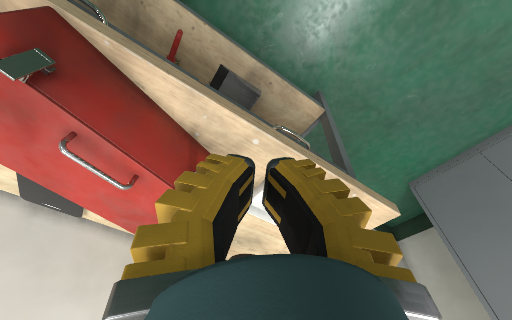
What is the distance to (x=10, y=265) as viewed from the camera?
0.584 metres

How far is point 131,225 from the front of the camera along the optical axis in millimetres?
455

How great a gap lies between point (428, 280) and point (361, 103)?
1.493 meters

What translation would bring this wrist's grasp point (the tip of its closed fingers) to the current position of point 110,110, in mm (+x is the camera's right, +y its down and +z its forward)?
(-228, -93, 216)

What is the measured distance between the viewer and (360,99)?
125.7 cm

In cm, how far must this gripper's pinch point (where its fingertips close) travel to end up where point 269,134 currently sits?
35.0

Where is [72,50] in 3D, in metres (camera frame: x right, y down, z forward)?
(-0.277, -0.165, 0.324)

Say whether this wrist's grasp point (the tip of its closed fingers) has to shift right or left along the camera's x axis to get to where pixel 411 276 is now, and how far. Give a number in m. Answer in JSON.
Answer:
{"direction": "right", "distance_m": 0.042}

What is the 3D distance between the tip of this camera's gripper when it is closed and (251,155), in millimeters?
380

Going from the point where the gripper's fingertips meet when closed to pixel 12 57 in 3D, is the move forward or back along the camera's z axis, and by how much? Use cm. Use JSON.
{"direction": "forward", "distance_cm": 12.1}

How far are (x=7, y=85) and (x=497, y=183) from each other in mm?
1939

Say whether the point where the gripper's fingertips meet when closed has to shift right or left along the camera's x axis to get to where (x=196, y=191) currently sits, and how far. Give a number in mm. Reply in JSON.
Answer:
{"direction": "left", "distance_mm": 25}

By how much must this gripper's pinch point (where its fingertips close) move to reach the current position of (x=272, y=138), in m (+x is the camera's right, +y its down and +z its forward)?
(0.034, -0.063, 0.344)

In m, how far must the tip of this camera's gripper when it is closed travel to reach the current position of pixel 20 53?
0.332

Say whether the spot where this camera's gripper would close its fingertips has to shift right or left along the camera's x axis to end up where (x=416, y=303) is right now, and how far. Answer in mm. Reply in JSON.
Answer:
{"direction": "right", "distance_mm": 38}

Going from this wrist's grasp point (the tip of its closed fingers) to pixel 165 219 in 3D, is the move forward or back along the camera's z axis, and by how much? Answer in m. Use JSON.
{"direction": "back", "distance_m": 0.037}

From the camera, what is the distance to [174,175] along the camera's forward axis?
0.383 metres

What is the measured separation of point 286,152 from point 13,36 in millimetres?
450

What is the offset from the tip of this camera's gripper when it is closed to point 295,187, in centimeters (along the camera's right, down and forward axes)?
(1.6, -0.4, -2.0)

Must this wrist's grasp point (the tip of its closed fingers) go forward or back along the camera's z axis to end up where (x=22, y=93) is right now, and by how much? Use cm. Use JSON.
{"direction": "forward", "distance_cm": 14.7}
